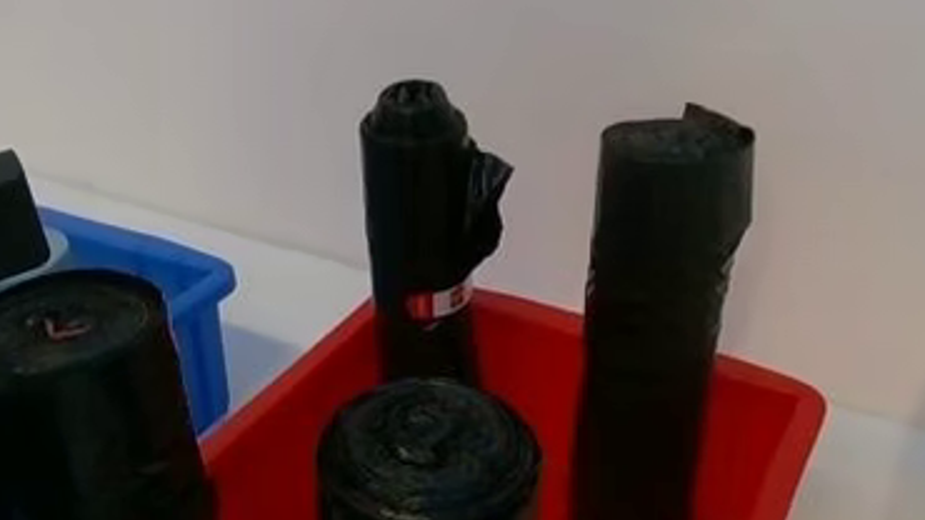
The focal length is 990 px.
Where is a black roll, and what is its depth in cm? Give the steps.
Position in the image: (671, 178)
Opposite edges: (585, 324), (715, 337)
Size in pixels = √((715 - 585)² + (337 - 324)²) = 131 px
Physical size ≈ 4.2 cm
Depth = focal length · physical size / size in pixels = 990 · 4.2 / 131 = 31.7 cm
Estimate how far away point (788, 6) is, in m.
0.382
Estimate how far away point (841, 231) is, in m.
0.416
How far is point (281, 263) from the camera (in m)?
0.567
